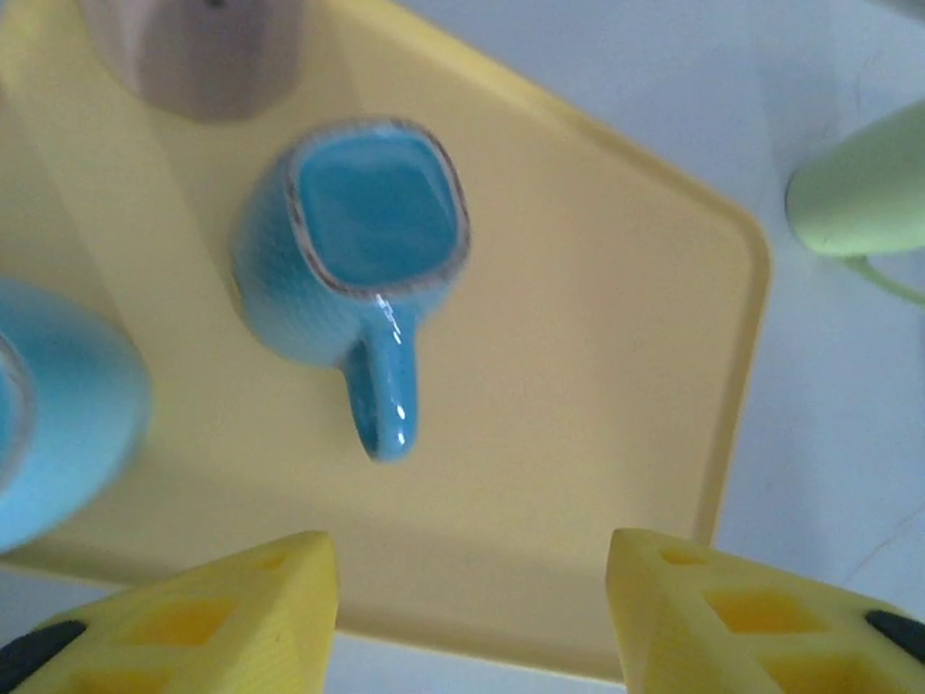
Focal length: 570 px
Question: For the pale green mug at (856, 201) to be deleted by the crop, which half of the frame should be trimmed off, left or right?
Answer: right

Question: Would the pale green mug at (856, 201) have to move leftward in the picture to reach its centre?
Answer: yes

